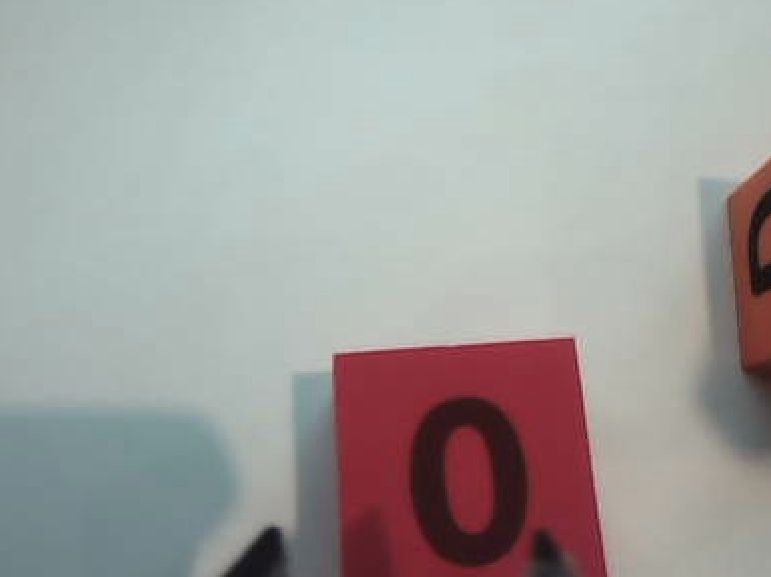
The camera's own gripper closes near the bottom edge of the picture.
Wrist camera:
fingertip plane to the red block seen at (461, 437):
71 mm
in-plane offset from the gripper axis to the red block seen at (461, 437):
2 mm to the right, 50 mm down
